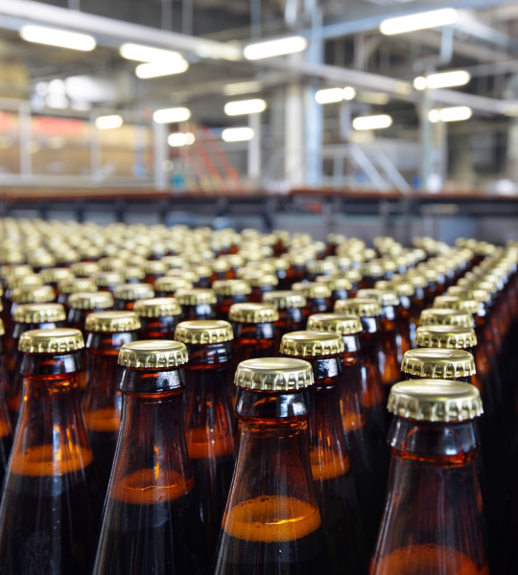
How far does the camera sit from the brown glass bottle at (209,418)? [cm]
48 centimetres.
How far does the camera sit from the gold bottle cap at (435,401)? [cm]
35 centimetres.
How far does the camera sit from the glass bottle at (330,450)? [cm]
45 centimetres.
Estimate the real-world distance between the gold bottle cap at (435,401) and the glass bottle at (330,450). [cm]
10 centimetres.
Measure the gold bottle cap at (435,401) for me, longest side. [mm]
31 millimetres.
